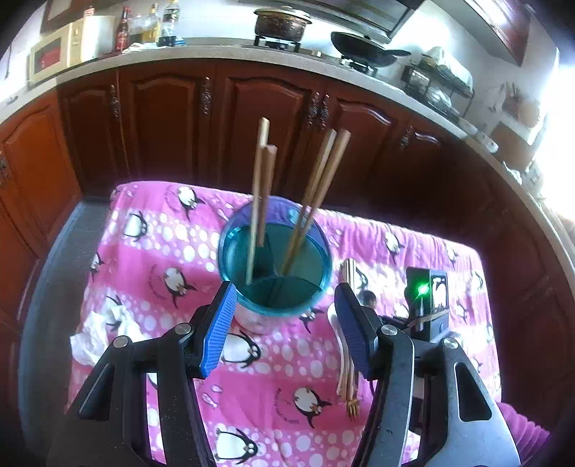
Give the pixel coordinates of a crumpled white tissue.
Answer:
[104,334]

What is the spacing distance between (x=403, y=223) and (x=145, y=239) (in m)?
1.359

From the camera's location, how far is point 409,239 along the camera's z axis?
1.318 ft

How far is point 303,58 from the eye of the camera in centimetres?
56.3

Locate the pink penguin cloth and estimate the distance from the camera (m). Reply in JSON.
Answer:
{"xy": [151, 251], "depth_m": 0.296}

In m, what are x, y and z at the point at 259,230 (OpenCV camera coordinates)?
(-0.028, -0.005, 0.246)

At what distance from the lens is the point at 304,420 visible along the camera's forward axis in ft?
0.671

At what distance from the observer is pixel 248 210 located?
23.6 centimetres

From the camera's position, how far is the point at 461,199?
2.743 ft

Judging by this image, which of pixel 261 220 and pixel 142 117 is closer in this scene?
pixel 261 220

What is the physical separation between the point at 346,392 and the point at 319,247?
207 millimetres

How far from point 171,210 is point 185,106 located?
58.0 cm

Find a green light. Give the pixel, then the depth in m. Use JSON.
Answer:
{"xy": [425, 291], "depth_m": 0.187}

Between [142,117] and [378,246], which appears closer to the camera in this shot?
[378,246]

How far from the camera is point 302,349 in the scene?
27.3 centimetres

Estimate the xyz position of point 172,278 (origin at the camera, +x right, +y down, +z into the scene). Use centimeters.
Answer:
(-16.3, 6.3, 28.9)

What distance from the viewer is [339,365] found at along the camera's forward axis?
10.42 inches

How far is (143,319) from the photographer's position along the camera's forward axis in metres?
0.242

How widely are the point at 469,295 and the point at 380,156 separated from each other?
0.722 meters

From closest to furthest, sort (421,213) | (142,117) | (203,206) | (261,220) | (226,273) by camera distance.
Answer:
(226,273)
(261,220)
(203,206)
(142,117)
(421,213)

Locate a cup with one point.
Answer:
[251,319]
